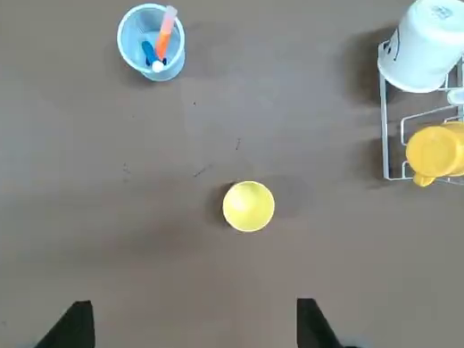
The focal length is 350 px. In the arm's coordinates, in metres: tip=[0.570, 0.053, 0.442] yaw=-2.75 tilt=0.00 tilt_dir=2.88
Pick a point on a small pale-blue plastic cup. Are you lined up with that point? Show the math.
Small pale-blue plastic cup: pixel (139, 26)
Spot straight below the gripper: (212, 181)
Gap right in the image ≈ -0.099 m
Gap up in the image ≈ 0.235 m
Image right, in the arm's axes = (cos(yaw), sin(yaw)) = (cos(-2.75), sin(-2.75)) = (-0.924, -0.382)
Image up, in the arm's axes = (-sin(yaw), cos(yaw)) = (0.382, -0.924)
Move = gap right × image right + gap up × image up = -0.099 × (-0.924, -0.382) + 0.235 × (0.382, -0.924) = (0.181, -0.179) m
Target = tip + move = (0.570, 0.053) + (0.181, -0.179) = (0.751, -0.126) m
Distance to move = √(0.181² + (-0.179)²) = 0.255 m
Lined up (within 0.02 m)? 0.255 ≥ 0.02, so no
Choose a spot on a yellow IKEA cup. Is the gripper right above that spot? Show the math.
Yellow IKEA cup: pixel (451, 147)
Spot straight below the gripper: (212, 181)
Gap right in the image ≈ 0.297 m
Gap up in the image ≈ 0.059 m
Image right, in the arm's axes = (cos(yaw), sin(yaw)) = (cos(-2.75), sin(-2.75)) = (-0.924, -0.382)
Image up, in the arm's axes = (-sin(yaw), cos(yaw)) = (0.382, -0.924)
Move = gap right × image right + gap up × image up = 0.297 × (-0.924, -0.382) + 0.059 × (0.382, -0.924) = (-0.252, -0.168) m
Target = tip + move = (0.570, 0.053) + (-0.252, -0.168) = (0.318, -0.115) m
Distance to move = √((-0.252)² + (-0.168)²) = 0.303 m
Lined up (within 0.02 m)? 0.303 ≥ 0.02, so no
